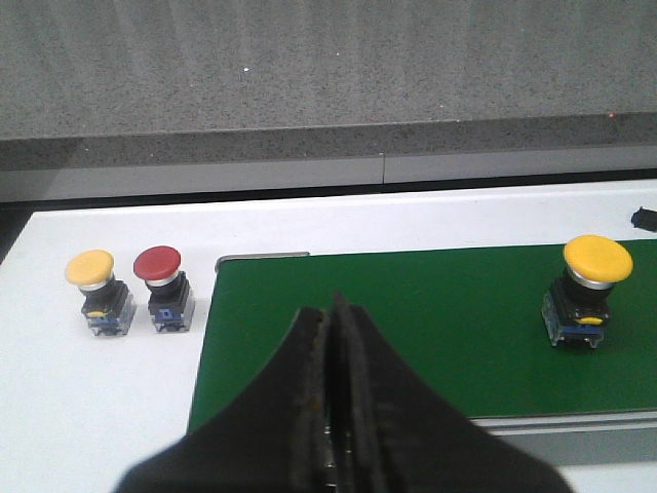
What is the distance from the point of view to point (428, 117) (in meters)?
0.538

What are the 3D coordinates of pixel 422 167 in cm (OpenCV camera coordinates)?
(10.9, -6.5, 58.8)

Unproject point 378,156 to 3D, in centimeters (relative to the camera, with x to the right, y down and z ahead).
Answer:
(5.6, -7.6, 57.2)

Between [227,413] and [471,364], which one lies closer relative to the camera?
[227,413]

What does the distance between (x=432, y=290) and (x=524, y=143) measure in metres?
0.252

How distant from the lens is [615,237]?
52.9 cm

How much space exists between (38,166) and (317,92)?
0.324 metres

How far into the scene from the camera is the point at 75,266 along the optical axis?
0.416m

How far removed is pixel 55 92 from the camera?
0.615 meters

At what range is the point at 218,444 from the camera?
0.206 ft

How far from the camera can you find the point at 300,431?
6.7 centimetres

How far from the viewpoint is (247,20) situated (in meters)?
0.781

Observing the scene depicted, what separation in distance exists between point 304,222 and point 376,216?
8.2cm

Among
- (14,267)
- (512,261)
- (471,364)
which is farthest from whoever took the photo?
(14,267)

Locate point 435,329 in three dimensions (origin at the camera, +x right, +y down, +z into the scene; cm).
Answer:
(7.7, 7.6, 36.5)

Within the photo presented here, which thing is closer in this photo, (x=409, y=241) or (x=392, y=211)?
(x=409, y=241)

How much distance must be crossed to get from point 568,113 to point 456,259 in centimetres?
23.7

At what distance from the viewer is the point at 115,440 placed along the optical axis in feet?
1.249

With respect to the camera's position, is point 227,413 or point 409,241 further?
point 409,241

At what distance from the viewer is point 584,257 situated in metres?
0.328

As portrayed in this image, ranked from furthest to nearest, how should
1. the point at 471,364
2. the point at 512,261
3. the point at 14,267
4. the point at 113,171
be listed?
1. the point at 113,171
2. the point at 14,267
3. the point at 512,261
4. the point at 471,364

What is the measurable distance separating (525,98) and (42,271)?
54.7 centimetres

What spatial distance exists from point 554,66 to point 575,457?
1.515 ft
